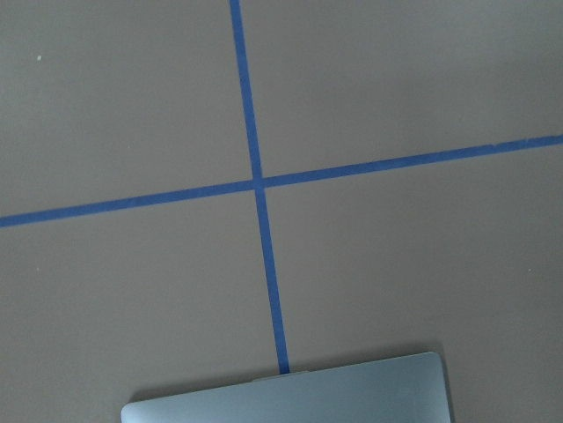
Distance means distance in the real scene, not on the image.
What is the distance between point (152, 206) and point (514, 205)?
35.4 cm

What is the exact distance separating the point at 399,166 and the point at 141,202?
0.255m

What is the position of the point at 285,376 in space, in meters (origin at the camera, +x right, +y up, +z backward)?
(0.004, -0.154, -0.386)

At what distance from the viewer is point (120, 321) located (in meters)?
0.393

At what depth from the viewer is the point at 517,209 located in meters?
0.402

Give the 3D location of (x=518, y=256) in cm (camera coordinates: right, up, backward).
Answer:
(23.3, -4.3, -40.0)

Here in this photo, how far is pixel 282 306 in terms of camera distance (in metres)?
0.396

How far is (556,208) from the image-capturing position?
1.320 feet

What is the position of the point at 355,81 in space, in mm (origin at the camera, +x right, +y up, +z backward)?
(73, 130, -402)

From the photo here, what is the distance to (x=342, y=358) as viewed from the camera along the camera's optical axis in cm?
39.5

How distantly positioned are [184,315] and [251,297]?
0.067m

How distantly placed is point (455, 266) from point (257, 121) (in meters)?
0.240

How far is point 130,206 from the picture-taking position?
1.300 ft

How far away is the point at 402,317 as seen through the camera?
39.7 cm

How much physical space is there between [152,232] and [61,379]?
0.165 m

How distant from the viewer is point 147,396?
391mm

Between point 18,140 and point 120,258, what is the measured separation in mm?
153

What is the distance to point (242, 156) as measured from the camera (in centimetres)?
39.9
